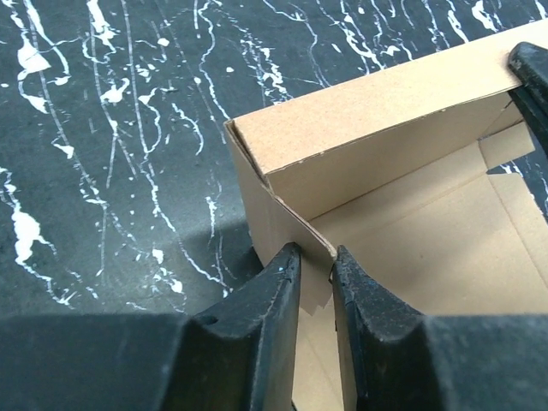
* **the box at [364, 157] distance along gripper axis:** 0.035 meters
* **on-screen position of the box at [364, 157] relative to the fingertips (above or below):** above
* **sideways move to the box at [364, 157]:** right: 0.020 meters
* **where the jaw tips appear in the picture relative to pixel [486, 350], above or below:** above
